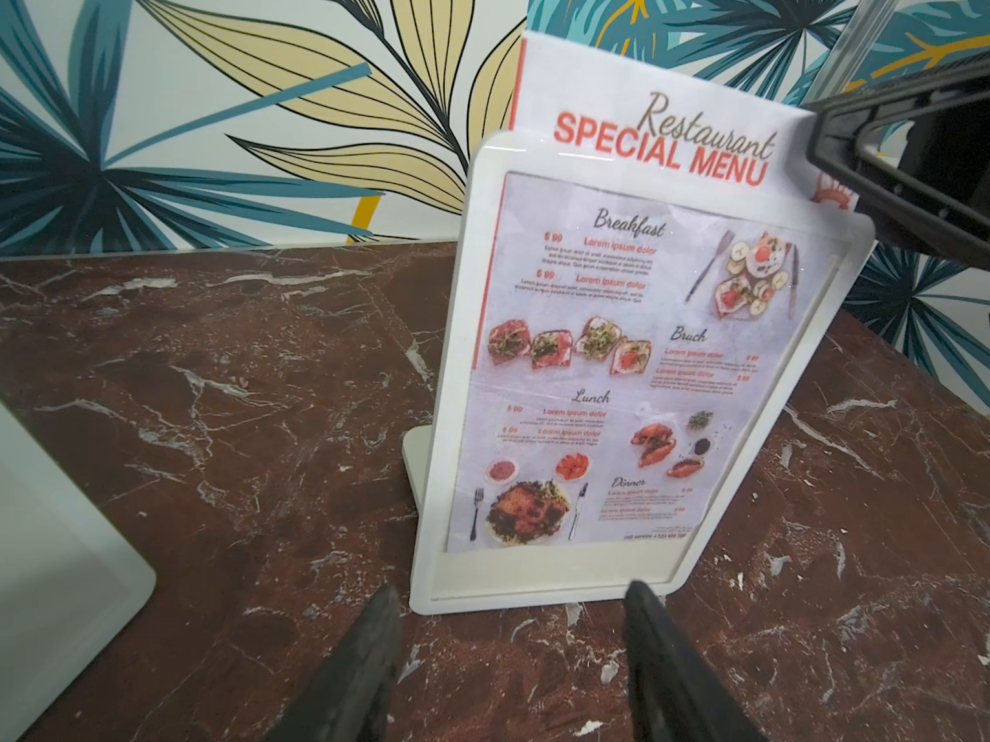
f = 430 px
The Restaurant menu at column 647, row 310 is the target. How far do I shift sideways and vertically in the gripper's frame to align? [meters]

Right 0.053 meters; up 0.026 meters.

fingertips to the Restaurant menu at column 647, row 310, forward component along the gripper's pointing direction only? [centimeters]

9.5 centimeters.

